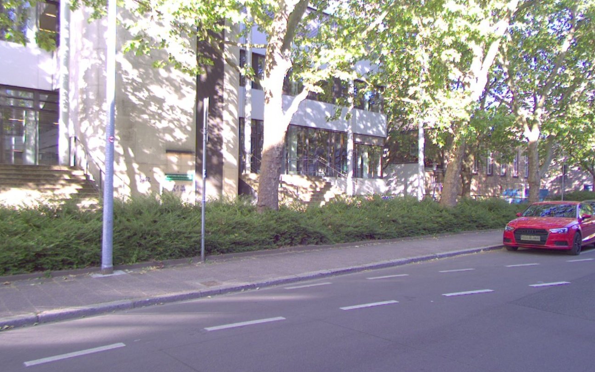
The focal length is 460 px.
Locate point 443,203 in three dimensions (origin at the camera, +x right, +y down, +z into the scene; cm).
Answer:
(555, 63, 1792)

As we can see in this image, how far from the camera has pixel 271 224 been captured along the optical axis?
1082cm

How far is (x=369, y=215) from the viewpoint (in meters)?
13.7

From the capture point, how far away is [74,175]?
15151mm

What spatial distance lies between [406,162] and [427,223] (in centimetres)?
2997

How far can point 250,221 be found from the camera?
10.8 m

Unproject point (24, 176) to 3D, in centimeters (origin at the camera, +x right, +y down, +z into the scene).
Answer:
(-875, -30, 1409)

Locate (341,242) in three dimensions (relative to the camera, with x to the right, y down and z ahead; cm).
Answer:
(115, 144, 1225)

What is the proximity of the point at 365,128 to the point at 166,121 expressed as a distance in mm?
18986

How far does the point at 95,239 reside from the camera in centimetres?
823

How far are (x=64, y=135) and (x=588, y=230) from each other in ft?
54.8

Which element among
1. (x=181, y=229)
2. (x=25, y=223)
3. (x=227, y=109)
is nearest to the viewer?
(x=25, y=223)

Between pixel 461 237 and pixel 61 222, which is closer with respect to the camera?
pixel 61 222

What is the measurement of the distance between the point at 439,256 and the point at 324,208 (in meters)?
3.76

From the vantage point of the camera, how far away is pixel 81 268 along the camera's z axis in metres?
7.64

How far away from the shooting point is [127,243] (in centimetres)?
866

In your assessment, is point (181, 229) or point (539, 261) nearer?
point (181, 229)

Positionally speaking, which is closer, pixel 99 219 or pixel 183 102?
pixel 99 219

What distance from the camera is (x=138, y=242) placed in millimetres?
8856

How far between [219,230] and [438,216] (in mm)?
8964

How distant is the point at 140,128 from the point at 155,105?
1.07 metres

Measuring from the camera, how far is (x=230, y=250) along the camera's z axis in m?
9.88

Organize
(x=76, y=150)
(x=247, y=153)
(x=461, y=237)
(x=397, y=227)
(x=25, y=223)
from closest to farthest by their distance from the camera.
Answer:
(x=25, y=223), (x=397, y=227), (x=461, y=237), (x=76, y=150), (x=247, y=153)
